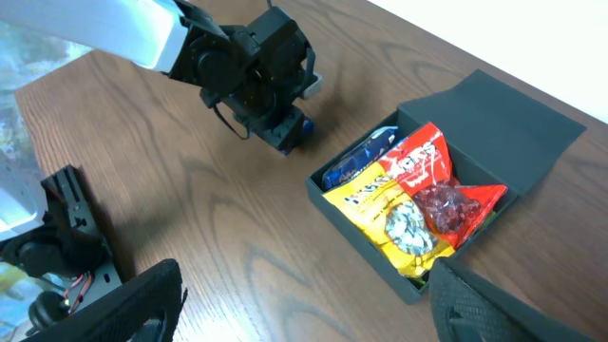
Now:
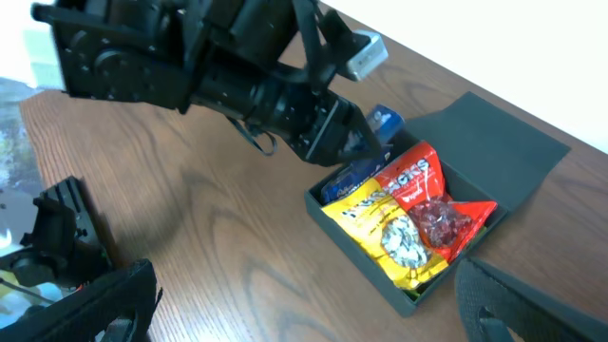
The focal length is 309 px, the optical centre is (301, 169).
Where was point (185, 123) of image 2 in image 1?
[184, 109]
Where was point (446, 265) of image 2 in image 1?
[452, 251]
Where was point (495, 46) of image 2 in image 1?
[507, 19]
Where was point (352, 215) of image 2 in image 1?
[355, 201]
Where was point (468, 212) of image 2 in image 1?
[476, 196]
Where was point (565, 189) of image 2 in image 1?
[579, 171]
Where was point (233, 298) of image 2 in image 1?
[234, 286]
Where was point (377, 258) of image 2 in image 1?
[381, 246]
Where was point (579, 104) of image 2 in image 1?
[596, 81]
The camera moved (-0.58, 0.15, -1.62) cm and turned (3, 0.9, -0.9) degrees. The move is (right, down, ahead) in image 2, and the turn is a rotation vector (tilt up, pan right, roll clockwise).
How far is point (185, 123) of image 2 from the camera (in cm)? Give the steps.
Same point in image 1: (184, 109)
Lens distortion: small
Corrected for the turn = (184, 109) rotated by (-3, -0.9, 0.9) degrees = (180, 123)
Parallax in x = 180 - 185 = -5 px, too small to triangulate
Estimated depth: about 65.2 cm
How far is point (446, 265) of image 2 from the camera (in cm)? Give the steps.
Same point in image 1: (452, 251)
Lens distortion: small
Corrected for the turn = (452, 251) rotated by (-3, -0.9, 0.9) degrees = (447, 270)
Parallax in y = 270 - 265 = 5 px, too small to triangulate
Estimated depth: about 40.7 cm
